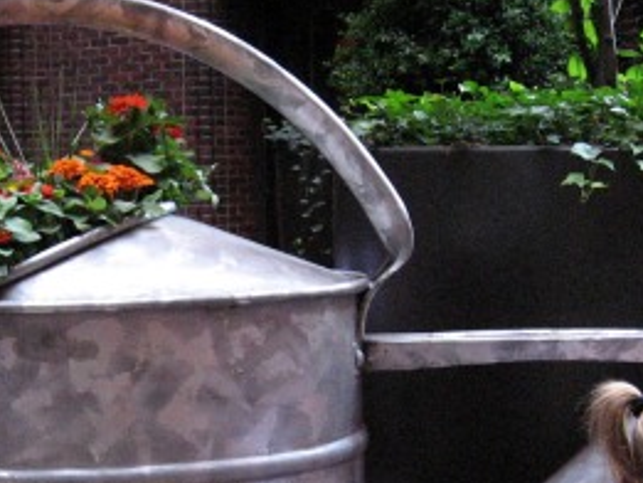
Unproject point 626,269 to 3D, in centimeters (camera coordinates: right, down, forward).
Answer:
(70, 7, 432)

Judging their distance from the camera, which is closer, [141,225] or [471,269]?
[141,225]

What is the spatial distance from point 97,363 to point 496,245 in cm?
137

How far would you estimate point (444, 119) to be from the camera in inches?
182

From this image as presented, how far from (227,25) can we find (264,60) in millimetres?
8947

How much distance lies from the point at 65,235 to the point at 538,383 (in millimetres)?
1295

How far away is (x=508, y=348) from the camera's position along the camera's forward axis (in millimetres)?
3682

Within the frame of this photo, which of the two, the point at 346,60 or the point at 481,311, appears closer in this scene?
the point at 481,311

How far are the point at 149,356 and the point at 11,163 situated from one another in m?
0.69

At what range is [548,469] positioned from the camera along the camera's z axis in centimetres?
437

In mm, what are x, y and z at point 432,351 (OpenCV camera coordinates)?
(220, 218, 3731)

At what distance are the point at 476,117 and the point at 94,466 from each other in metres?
1.63

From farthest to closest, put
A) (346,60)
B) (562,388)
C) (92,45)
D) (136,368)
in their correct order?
1. (92,45)
2. (346,60)
3. (562,388)
4. (136,368)

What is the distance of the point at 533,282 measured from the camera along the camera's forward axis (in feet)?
14.4

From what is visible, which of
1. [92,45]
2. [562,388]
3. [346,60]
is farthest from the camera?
[92,45]

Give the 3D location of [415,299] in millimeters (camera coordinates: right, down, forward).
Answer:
(227, 141, 4565)

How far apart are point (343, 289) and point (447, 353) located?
25cm

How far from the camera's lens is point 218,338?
343 centimetres

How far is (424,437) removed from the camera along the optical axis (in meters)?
4.52

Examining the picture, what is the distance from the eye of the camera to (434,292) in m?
4.52

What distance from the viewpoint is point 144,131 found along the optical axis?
3.99 metres

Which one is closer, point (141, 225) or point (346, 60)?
point (141, 225)

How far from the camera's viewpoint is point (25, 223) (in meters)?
3.50
